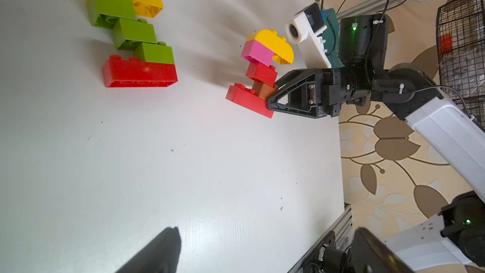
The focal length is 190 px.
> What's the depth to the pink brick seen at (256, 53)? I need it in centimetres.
25.7 centimetres, roughly.
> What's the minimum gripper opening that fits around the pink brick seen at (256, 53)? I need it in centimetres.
About 2.7 centimetres, judging by the image.
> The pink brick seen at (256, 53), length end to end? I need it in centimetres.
4.2 centimetres or so.
